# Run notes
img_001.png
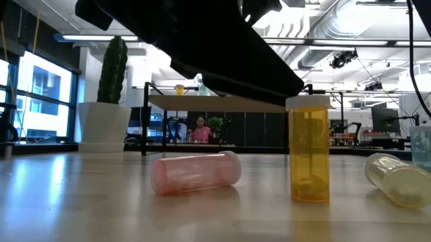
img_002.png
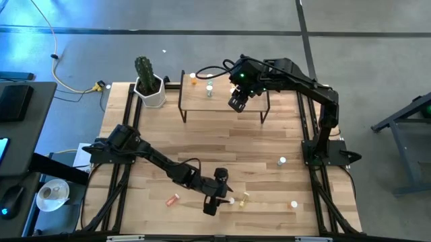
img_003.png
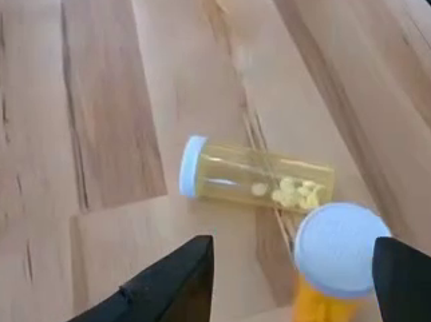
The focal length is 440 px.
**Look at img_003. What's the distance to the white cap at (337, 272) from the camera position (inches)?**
4.4

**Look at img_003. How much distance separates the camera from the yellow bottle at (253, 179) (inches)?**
7.7

